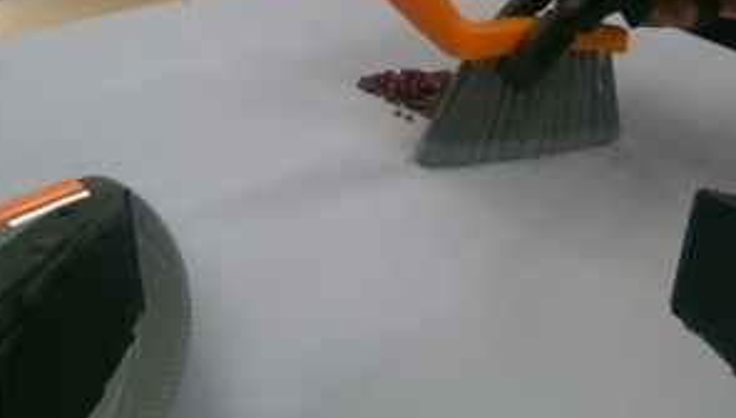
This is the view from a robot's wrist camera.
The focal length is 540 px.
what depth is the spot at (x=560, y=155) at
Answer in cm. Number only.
33.5
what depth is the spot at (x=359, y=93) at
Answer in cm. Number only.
35.1
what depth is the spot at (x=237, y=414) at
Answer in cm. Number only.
18.0
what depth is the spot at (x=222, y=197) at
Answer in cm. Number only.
25.6
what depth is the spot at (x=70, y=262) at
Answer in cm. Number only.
7.1
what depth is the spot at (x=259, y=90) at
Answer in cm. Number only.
33.5
